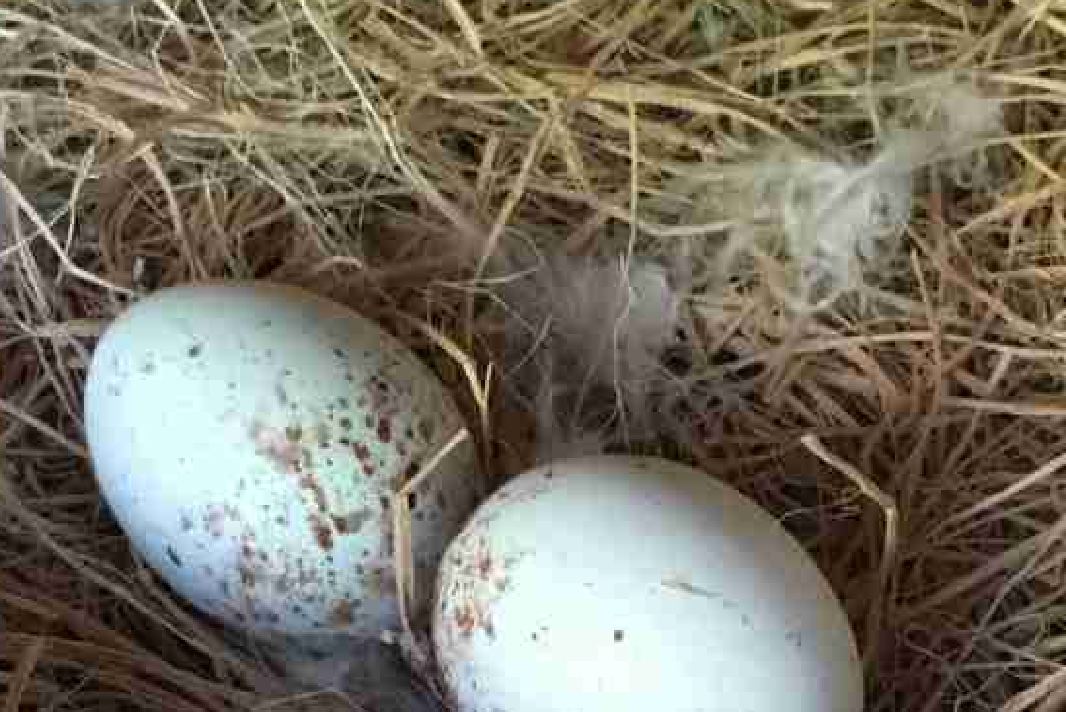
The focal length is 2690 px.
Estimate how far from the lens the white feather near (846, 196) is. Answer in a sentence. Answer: From the viewpoint of this photo, the white feather near (846, 196) is 350 millimetres away.
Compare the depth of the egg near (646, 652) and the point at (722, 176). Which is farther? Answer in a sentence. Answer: Measured from the camera, the farther of the egg near (646, 652) and the point at (722, 176) is the point at (722, 176).
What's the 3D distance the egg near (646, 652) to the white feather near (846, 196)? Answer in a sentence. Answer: The direct distance between the egg near (646, 652) and the white feather near (846, 196) works out to 78 millimetres.
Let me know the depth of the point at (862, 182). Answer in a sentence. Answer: Seen from the camera, the point at (862, 182) lies at a depth of 349 millimetres.
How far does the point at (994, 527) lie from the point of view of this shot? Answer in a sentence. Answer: The camera sees the point at (994, 527) at a depth of 342 millimetres.
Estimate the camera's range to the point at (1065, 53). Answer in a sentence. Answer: The camera is separated from the point at (1065, 53) by 356 millimetres.
